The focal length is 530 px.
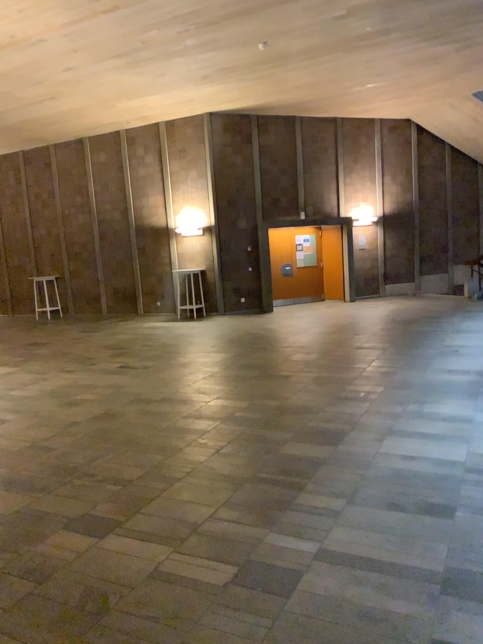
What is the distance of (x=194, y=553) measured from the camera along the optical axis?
275 centimetres

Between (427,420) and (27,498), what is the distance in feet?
10.3

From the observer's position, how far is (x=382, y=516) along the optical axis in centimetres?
298

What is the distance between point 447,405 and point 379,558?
256cm

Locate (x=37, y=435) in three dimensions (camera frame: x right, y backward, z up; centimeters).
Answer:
(-182, -478, -108)

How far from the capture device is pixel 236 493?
3402 mm

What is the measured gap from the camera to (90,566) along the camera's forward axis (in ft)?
8.85

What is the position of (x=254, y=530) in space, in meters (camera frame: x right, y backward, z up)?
(0.08, -2.93, -1.19)

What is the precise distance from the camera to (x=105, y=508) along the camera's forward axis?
10.8ft

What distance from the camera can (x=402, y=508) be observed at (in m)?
3.05

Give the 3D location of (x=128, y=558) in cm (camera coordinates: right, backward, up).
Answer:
(-58, -274, -125)

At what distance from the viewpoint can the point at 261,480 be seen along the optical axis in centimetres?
356

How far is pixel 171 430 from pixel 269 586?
2386mm

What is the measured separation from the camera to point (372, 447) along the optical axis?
13.0 ft

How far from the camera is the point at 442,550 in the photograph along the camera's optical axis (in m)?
2.61
